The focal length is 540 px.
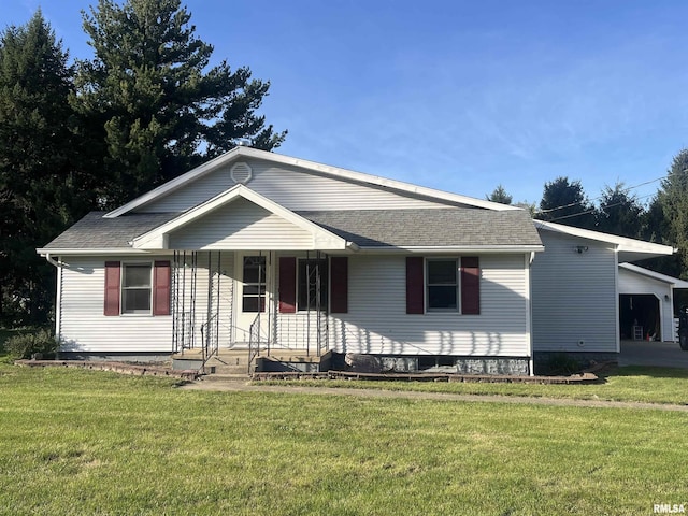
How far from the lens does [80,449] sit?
18.2 feet

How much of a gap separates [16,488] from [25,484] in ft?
0.34

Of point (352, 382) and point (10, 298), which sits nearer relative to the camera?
point (352, 382)

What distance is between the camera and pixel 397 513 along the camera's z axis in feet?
13.4

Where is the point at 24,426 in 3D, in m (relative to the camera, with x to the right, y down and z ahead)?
(-3.83, 2.02, 6.47)

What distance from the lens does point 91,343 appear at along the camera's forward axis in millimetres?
12977

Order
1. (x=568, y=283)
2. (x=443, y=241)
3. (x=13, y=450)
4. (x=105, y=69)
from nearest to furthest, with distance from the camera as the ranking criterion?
(x=13, y=450)
(x=443, y=241)
(x=568, y=283)
(x=105, y=69)

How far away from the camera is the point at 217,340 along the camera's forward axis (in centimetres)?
1228

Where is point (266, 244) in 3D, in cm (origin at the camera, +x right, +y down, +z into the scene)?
(-159, -27, 1099)

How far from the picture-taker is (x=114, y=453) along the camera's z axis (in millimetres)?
5465

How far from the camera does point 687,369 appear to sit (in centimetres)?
1266

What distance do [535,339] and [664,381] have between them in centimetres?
366

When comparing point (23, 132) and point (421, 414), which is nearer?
point (421, 414)

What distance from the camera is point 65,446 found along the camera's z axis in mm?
5641

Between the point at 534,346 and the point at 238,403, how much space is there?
353 inches

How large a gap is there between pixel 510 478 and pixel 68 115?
891 inches

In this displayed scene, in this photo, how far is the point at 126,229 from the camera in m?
13.7

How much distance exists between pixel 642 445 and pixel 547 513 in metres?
2.51

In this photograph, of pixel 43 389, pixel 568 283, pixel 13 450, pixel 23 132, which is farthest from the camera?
pixel 23 132

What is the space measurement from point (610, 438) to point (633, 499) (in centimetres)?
197

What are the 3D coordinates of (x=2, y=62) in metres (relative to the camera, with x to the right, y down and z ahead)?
(-13.79, -7.88, 21.81)

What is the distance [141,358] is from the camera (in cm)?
1286

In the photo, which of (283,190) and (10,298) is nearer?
(283,190)
